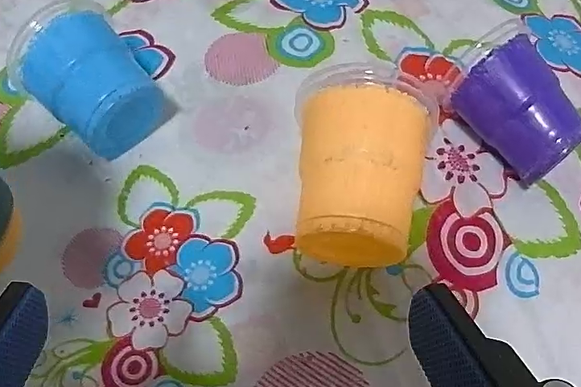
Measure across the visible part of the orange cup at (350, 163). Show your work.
Real size ≈ 6.0 cm
Edges: (299, 151), (422, 181)
Size in pixels = √((422 - 299)² + (181 - 151)²) = 127 px
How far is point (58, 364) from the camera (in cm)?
21.9
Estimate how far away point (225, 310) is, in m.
0.234
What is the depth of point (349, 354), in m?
0.216
